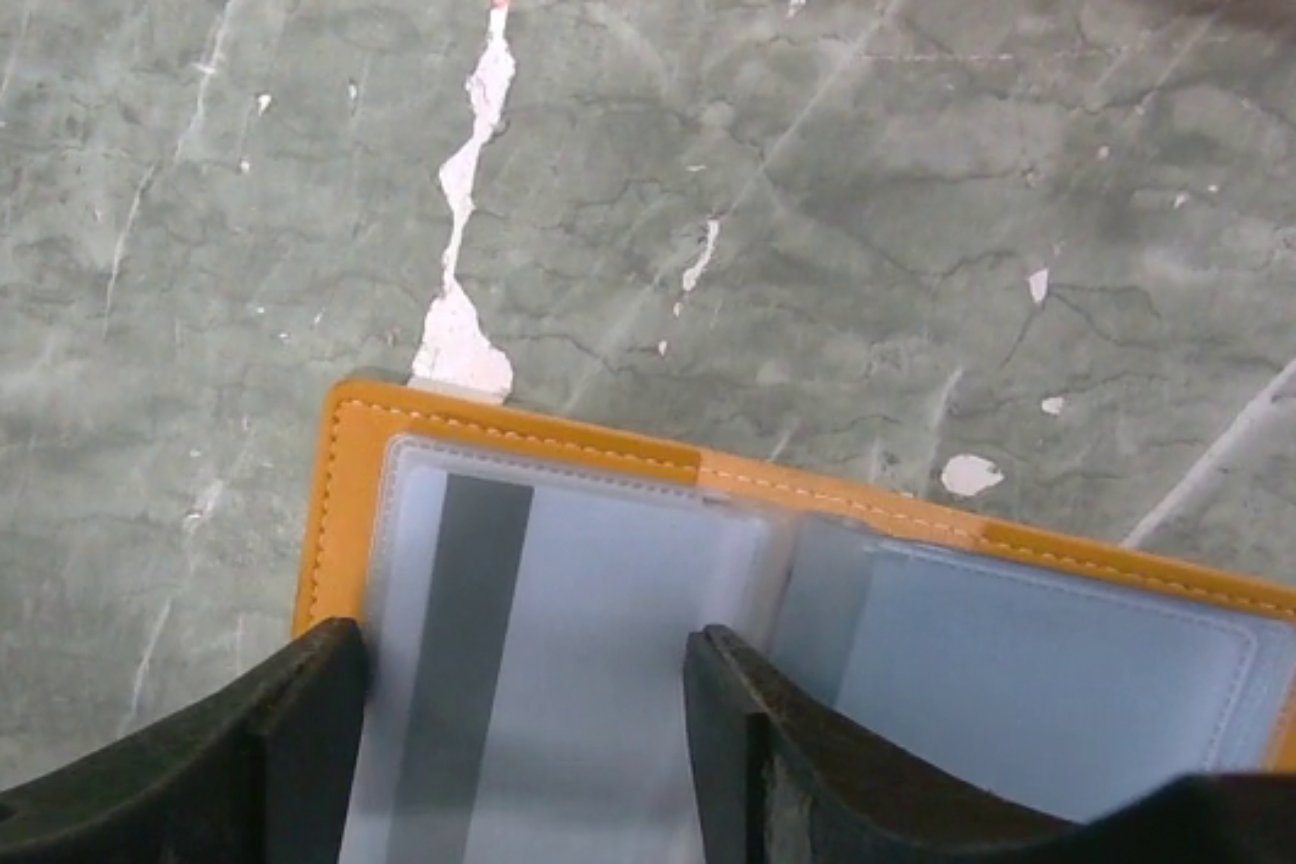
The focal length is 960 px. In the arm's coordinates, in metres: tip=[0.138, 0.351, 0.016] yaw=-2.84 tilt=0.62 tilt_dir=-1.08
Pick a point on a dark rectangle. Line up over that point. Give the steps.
Dark rectangle: at (464, 611)
Spot straight below the gripper: (546, 630)
Error right in the image ≈ -0.014 m
Error up in the image ≈ 0.003 m
Image right, in the arm's axes = (cos(yaw), sin(yaw)) = (cos(-2.84), sin(-2.84)) = (-0.955, -0.297)
Image up, in the arm's axes = (-sin(yaw), cos(yaw)) = (0.297, -0.955)
Move = error right * image right + error up * image up = -0.014 * (-0.955, -0.297) + 0.003 * (0.297, -0.955) = (0.014, 0.001) m
New position = tip + move = (0.138, 0.351) + (0.014, 0.001) = (0.152, 0.352) m
Distance to move = sqrt(0.014^2 + 0.001^2) = 0.014 m
Lined up to begin with (within 0.02 m)? 0.014 < 0.02, so yes
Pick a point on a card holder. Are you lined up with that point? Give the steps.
Card holder: at (1067, 694)
Spot straight below the gripper: (546, 630)
Error right in the image ≈ 0.081 m
Error up in the image ≈ -0.006 m
Image right, in the arm's axes = (cos(yaw), sin(yaw)) = (cos(-2.84), sin(-2.84)) = (-0.955, -0.297)
Image up, in the arm's axes = (-sin(yaw), cos(yaw)) = (0.297, -0.955)
Move = error right * image right + error up * image up = 0.081 * (-0.955, -0.297) + (-0.006) * (0.297, -0.955) = (-0.079, -0.018) m
New position = tip + move = (0.138, 0.351) + (-0.079, -0.018) = (0.059, 0.333) m
Distance to move = sqrt((-0.079)^2 + (-0.018)^2) = 0.081 m
Lined up (within 0.02 m)? 0.081 >= 0.02, so no
